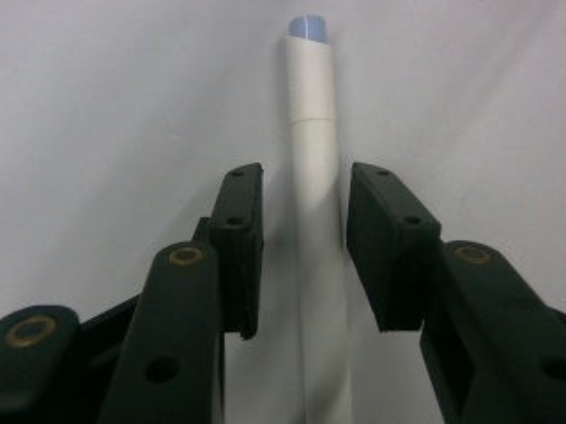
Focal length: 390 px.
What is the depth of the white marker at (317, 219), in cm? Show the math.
Real span ≈ 1.2 cm
Endpoints: (296, 221), (339, 219)
Span in pixels = √((339 - 296)² + (221 - 219)²) = 43 px
Depth = focal length × real span / span in pixels = 390 × 1.2 / 43 = 10.9 cm
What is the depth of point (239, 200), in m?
0.084
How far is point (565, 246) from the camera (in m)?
0.113
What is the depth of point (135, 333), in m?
0.055
